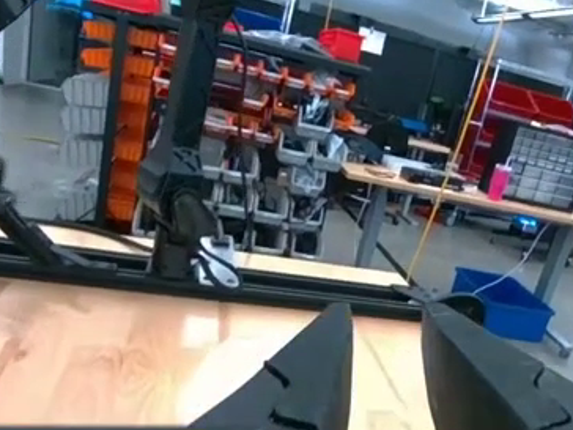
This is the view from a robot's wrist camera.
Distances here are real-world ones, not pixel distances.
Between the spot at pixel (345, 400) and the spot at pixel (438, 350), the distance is 2 cm.
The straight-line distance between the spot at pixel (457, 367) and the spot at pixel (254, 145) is 220 cm.
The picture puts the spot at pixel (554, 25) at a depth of 506 cm.
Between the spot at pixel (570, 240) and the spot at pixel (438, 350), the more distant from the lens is the spot at pixel (570, 240).
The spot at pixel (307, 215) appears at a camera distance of 231 cm.
